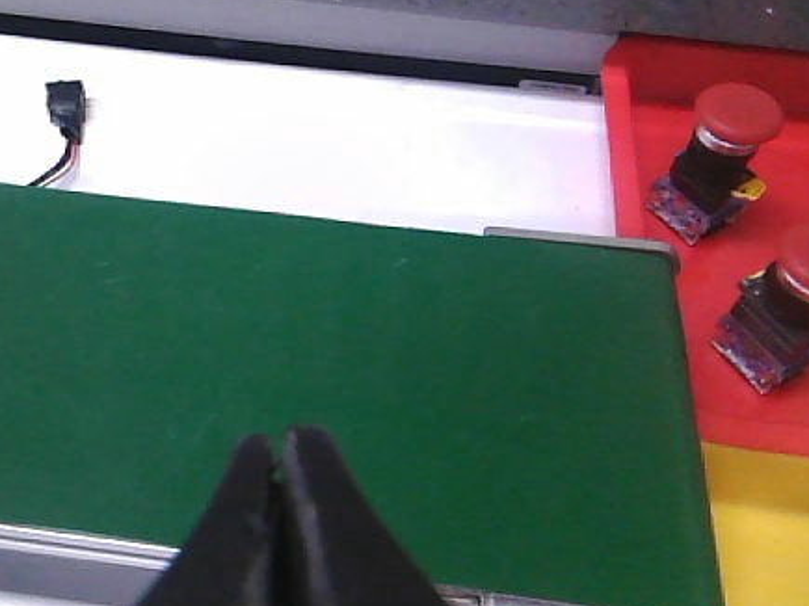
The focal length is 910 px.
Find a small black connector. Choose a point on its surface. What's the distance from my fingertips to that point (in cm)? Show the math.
Where the fingertips would meet: at (300, 505), depth ≈ 11.7 cm
Small black connector: at (66, 97), depth ≈ 51.5 cm
Forward = object depth - fingertip depth = 51.5 - 11.7 = 39.8 cm
Right of the fingertips ≈ -12.1 cm
Down from the fingertips ≈ -12.0 cm
Total distance = √(forward² + right² + down²) = √(39.8² + (-12.1)² + (-12.0)²) = 43.3 cm
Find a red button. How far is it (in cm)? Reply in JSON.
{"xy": [735, 112], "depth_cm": 41.2}
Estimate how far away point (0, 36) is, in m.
0.571
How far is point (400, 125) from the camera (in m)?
0.521
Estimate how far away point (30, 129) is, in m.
0.521
